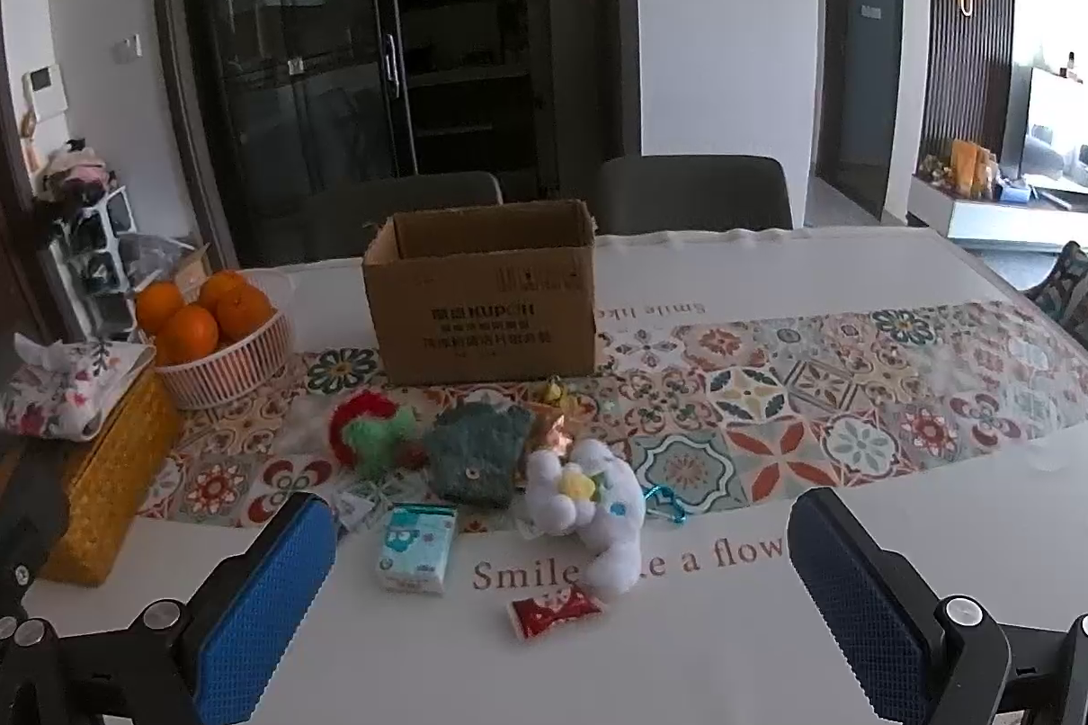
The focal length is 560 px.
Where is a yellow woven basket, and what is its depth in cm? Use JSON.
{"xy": [110, 472], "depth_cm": 39.8}
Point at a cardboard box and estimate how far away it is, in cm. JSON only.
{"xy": [474, 294], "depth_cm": 53.7}
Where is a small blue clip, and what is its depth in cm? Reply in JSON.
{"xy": [664, 496], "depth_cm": 45.1}
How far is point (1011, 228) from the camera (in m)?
2.180
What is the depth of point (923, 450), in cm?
45.9
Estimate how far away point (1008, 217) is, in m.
2.150
